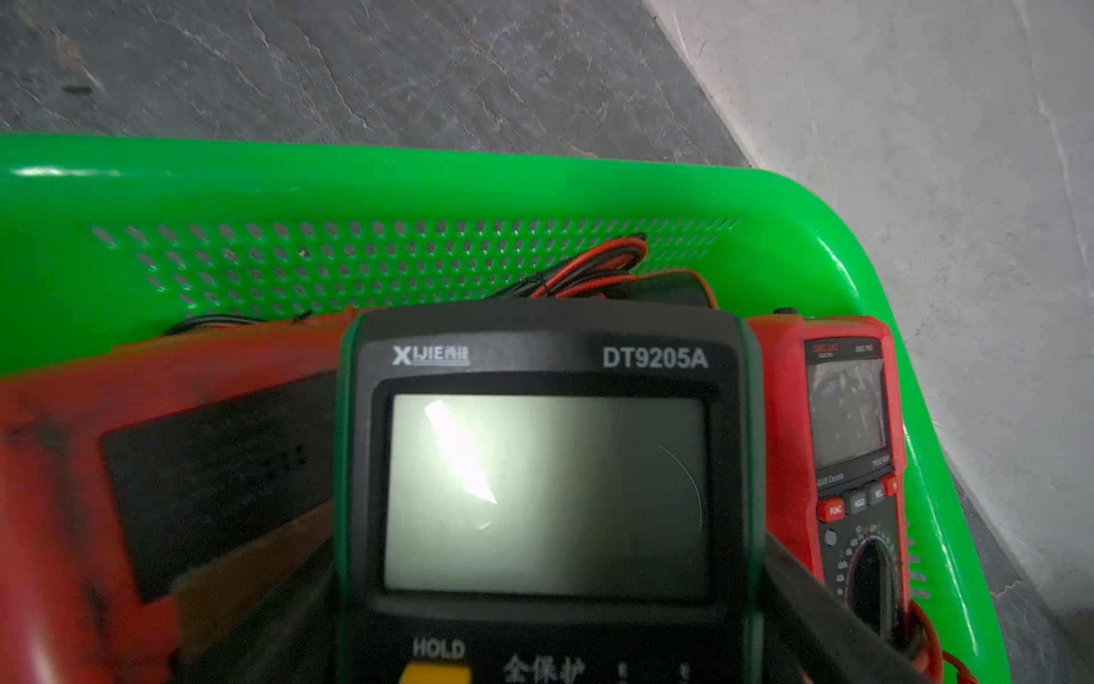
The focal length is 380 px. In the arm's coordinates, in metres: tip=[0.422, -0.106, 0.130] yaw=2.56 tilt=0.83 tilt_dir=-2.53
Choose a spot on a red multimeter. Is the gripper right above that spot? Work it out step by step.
Red multimeter: at (847, 426)
Spot straight below the gripper: (546, 543)
Gap right in the image ~ 0.131 m
Gap up in the image ~ 0.027 m
Image right, in the arm's axes = (cos(yaw), sin(yaw)) = (cos(2.56), sin(2.56)) = (-0.836, 0.549)
Image up, in the arm's axes = (-sin(yaw), cos(yaw)) = (-0.549, -0.836)
Move = gap right * image right + gap up * image up = 0.131 * (-0.836, 0.549) + 0.027 * (-0.549, -0.836) = (-0.124, 0.049) m
Goal = tip + move = (0.422, -0.106) + (-0.124, 0.049) = (0.298, -0.057) m
Length of the move = sqrt((-0.124)**2 + 0.049**2) = 0.133 m
Lined up (within 0.02 m)? 0.133 >= 0.02, so no
